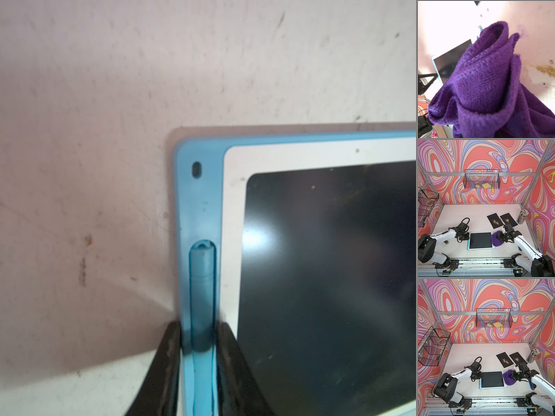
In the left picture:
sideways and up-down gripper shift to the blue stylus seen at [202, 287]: 3 millimetres right, then 23 millimetres up
